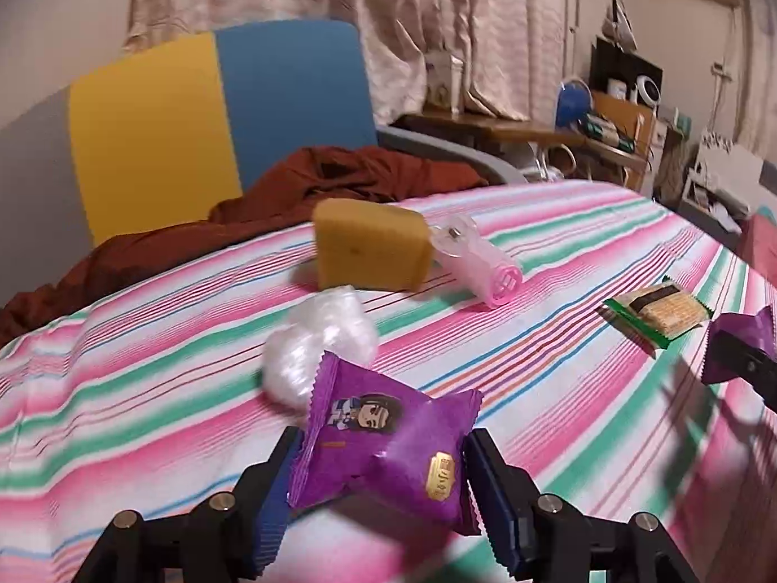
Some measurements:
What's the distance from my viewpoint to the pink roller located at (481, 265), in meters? Roughly 0.207 m
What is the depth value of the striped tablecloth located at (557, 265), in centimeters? Roughly 27.2 cm
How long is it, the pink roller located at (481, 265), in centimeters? Roughly 7.4 cm
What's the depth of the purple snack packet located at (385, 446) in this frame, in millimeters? Roughly 95 mm
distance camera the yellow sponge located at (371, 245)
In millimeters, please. Roughly 215 mm
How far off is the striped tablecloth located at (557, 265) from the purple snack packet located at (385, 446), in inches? Roughly 10.0 in
